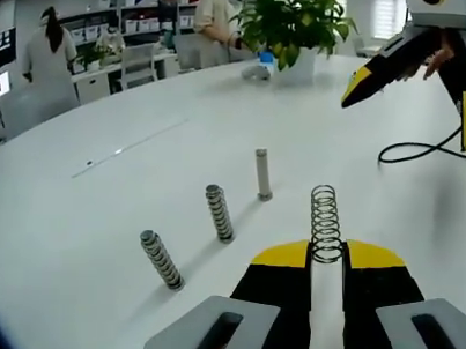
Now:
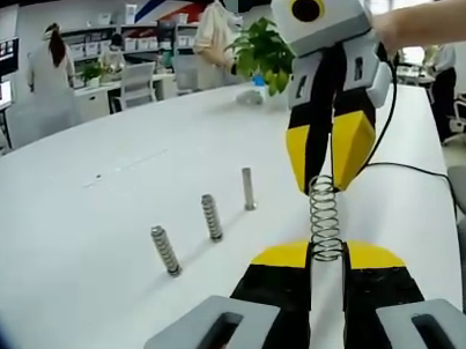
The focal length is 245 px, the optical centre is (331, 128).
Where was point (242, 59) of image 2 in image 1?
[248, 32]
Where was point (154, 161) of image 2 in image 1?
[151, 143]
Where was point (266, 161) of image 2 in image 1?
[280, 142]
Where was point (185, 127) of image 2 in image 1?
[187, 105]
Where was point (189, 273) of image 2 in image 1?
[192, 284]
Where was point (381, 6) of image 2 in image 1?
out of view
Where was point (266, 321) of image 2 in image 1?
on the gripper
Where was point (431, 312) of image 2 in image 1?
on the gripper
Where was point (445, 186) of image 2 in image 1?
out of view
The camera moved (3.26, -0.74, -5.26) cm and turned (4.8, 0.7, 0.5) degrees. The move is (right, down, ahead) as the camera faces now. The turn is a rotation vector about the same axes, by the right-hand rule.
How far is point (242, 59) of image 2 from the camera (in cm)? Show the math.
Match in image 1: (248, 32)
Lens distortion: too large to triangulate
Depth by eye ≈ 81.4 cm
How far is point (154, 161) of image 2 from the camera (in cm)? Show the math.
Match in image 1: (151, 143)
Lens distortion: too large to triangulate
Depth by eye ≈ 40.0 cm
